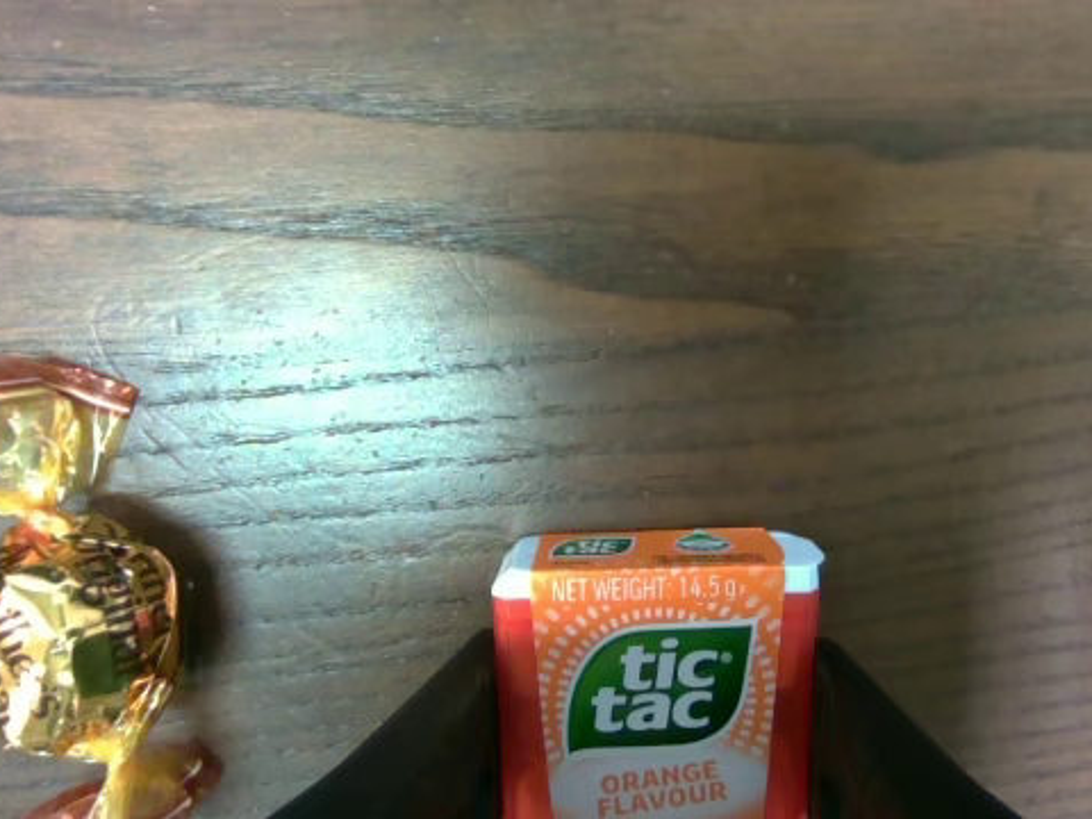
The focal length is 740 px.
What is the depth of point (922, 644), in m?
0.11
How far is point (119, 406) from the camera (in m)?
0.09
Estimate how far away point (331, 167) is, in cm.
9.2
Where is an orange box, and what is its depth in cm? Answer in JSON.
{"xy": [654, 622], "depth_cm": 8.4}
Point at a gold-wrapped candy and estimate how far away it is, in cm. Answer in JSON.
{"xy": [69, 604], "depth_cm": 8.1}
